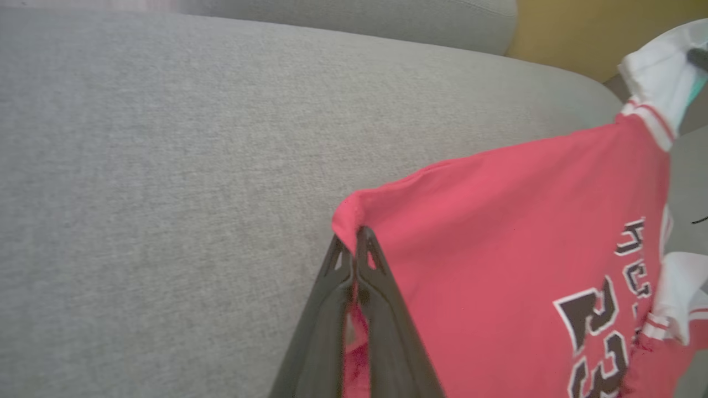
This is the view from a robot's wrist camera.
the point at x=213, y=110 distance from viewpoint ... 152 millimeters.
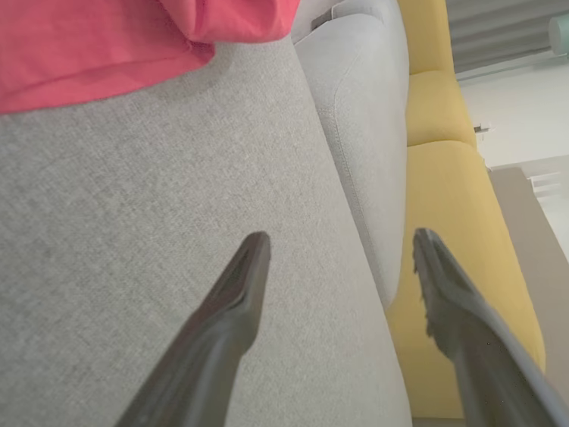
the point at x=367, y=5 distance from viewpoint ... 1623 millimeters.
